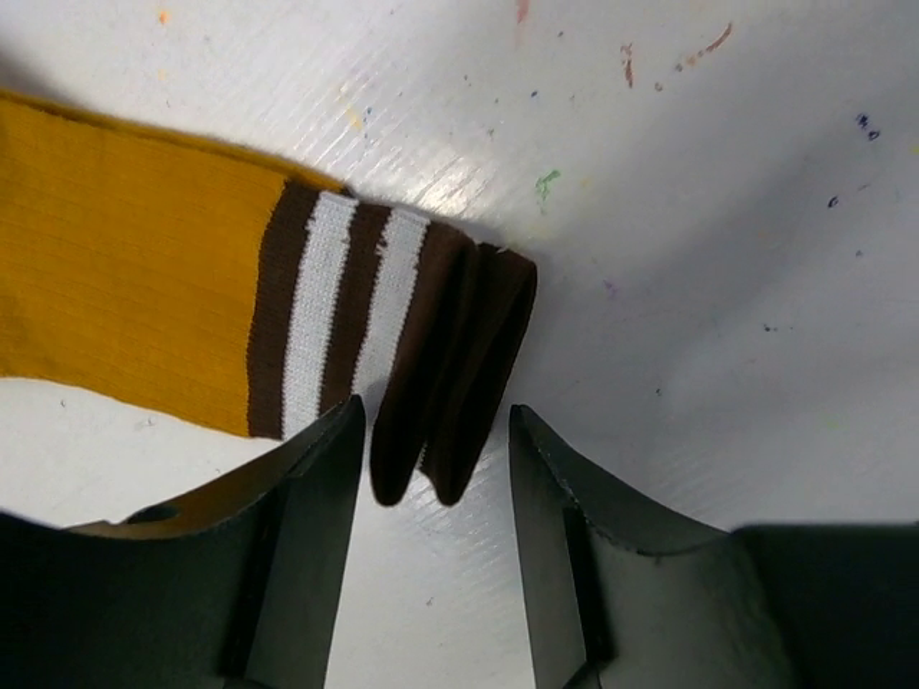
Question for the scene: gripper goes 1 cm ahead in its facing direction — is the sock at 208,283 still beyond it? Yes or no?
yes
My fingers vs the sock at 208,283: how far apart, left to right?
6.4 cm to the left, roughly.
